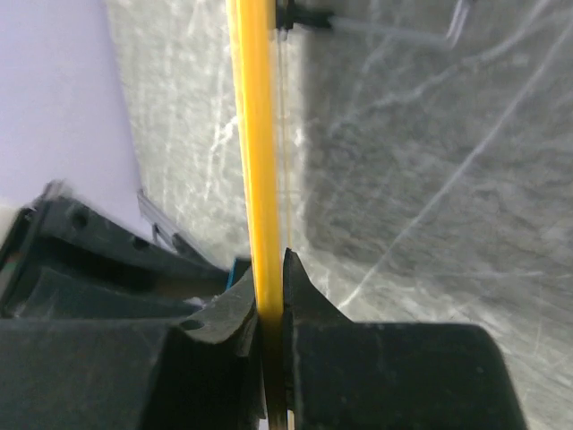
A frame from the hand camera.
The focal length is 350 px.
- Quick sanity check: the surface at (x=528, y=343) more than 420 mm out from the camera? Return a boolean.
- false
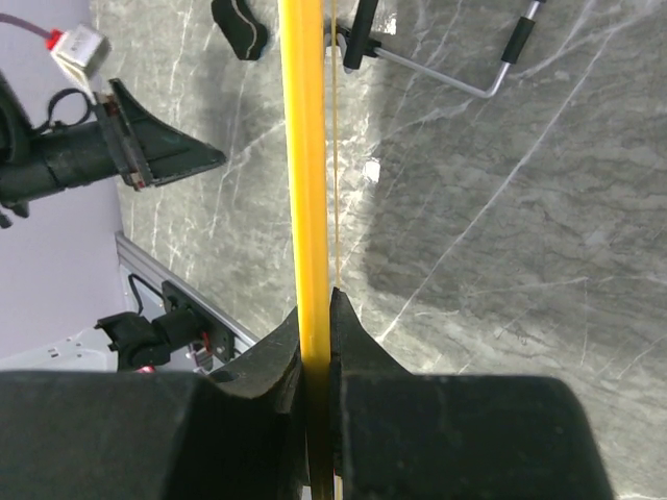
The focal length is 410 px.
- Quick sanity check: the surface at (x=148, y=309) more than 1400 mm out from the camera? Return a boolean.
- false
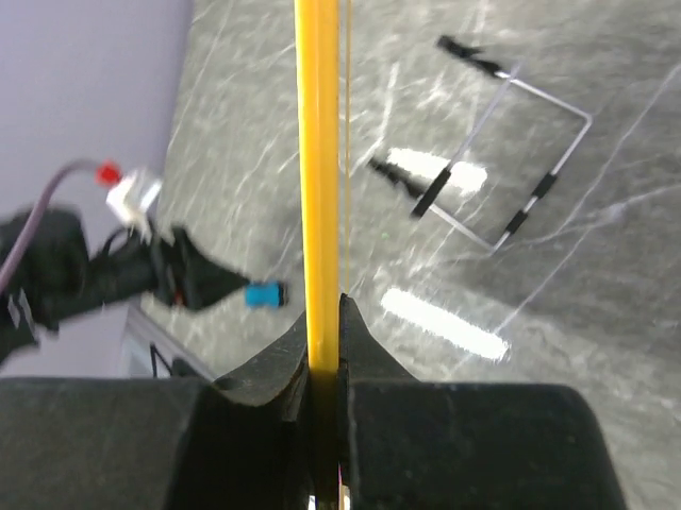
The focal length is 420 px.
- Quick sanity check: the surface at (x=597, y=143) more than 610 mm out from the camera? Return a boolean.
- false
